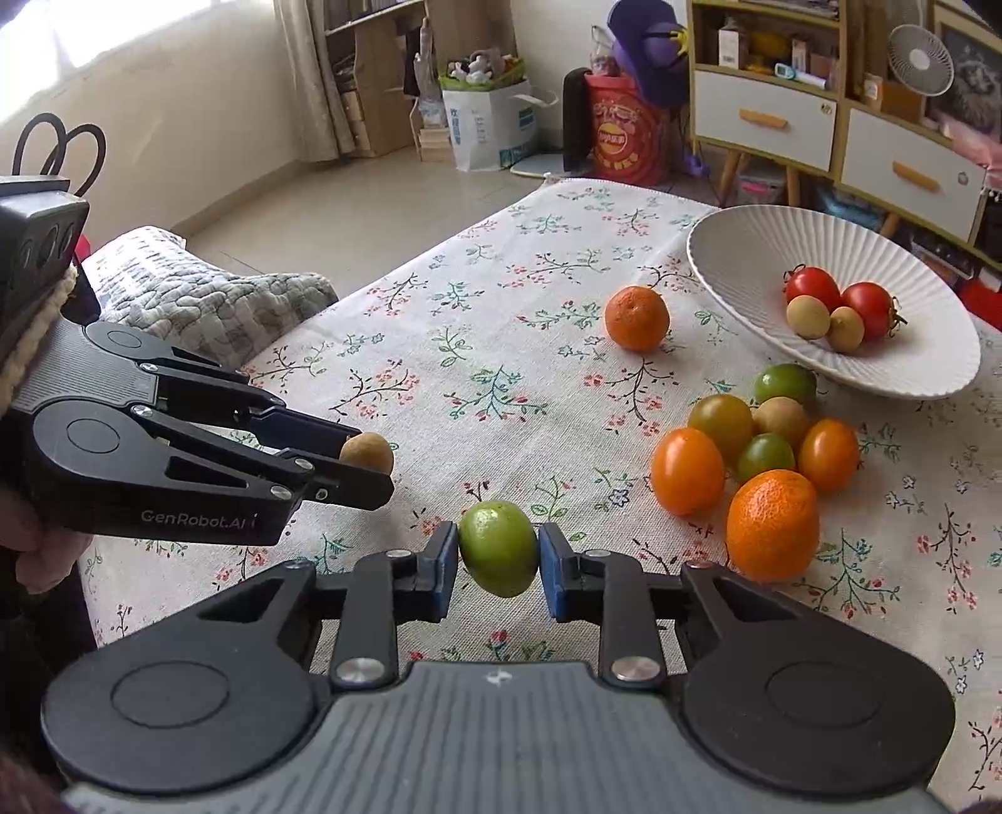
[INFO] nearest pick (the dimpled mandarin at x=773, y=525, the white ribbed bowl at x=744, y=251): dimpled mandarin
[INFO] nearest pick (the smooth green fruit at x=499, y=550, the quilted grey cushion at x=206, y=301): smooth green fruit
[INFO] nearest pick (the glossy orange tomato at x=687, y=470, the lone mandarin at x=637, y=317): glossy orange tomato
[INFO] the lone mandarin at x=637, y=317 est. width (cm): 3.7
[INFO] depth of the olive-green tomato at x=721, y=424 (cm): 18.6
